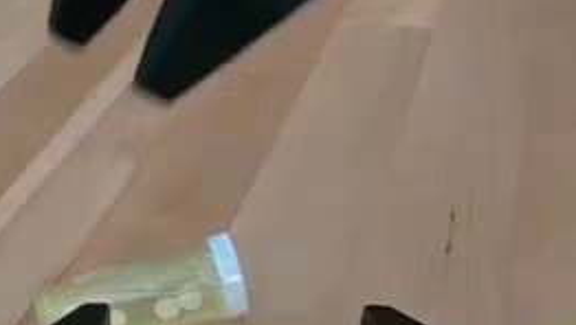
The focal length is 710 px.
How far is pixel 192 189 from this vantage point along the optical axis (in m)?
0.28

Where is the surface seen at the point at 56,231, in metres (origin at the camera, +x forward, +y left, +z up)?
(0.264, 0.090, -0.027)

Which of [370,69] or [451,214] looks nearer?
[451,214]

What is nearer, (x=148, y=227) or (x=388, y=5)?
(x=148, y=227)

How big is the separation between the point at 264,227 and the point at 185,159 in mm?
54

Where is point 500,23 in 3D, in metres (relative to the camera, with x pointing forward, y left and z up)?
(0.384, -0.104, 0.069)

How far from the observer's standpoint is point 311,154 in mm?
301

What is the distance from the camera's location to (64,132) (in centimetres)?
31.5

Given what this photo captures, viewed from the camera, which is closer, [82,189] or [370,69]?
[82,189]

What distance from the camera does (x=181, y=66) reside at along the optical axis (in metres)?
0.17

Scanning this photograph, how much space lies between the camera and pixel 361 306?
0.24 m

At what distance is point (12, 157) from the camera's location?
11.87 inches

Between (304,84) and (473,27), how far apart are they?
98 mm

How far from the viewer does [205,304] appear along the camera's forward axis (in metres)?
0.22

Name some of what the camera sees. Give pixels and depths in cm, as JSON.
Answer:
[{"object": "bottle", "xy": [148, 295], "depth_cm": 21.9}]

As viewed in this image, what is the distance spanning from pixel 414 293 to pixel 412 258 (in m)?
0.02

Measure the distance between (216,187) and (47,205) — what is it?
69mm

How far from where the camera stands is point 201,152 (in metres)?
0.30
